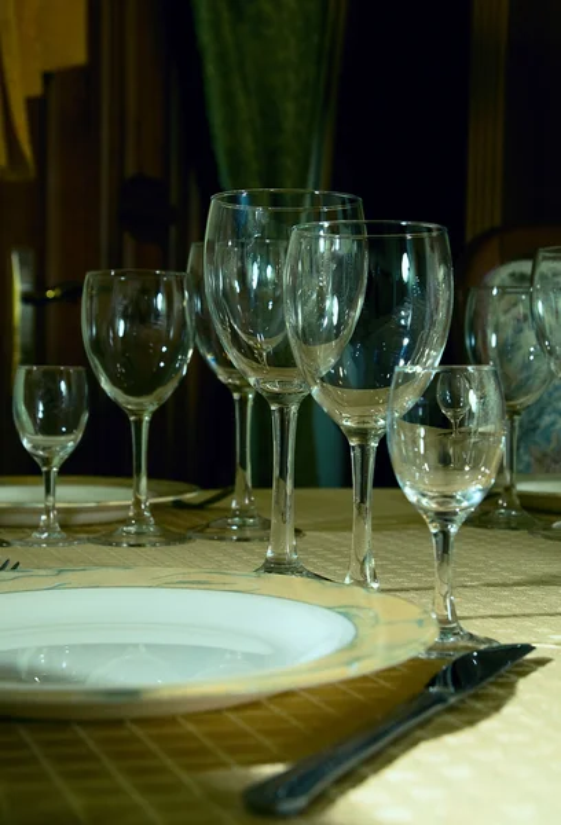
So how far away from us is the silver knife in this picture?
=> 736 millimeters.
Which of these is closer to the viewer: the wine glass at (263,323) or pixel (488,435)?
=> Pixel (488,435).
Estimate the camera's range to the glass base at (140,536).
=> 1227 millimeters.
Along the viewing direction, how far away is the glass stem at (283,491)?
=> 1047 millimeters.
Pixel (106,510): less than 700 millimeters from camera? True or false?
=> False.
